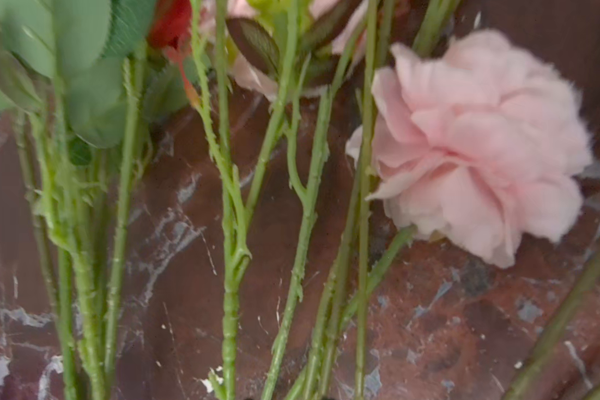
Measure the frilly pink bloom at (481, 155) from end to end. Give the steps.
Real size ≈ 6.6 cm
Endpoints: (481, 257), (483, 30)
Size in pixels = sqrt((483 - 481)^2 + (257 - 30)^2) = 227 px
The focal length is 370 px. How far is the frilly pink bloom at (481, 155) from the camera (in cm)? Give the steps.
Depth = focal length * real size / size in pixels = 370 * 6.6 / 227 = 10.8 cm
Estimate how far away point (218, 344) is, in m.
0.185
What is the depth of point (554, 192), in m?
0.109
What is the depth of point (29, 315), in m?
0.231
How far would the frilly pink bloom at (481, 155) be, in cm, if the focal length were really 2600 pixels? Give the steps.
Depth = focal length * real size / size in pixels = 2600 * 6.6 / 227 = 75.6 cm
